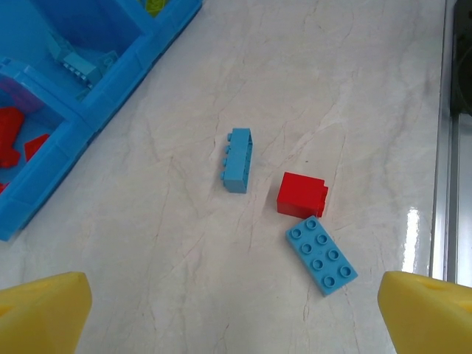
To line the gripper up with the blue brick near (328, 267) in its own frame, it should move 82 millimeters to the right and 104 millimeters down.
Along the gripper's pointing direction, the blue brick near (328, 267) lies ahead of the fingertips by 119 millimeters.
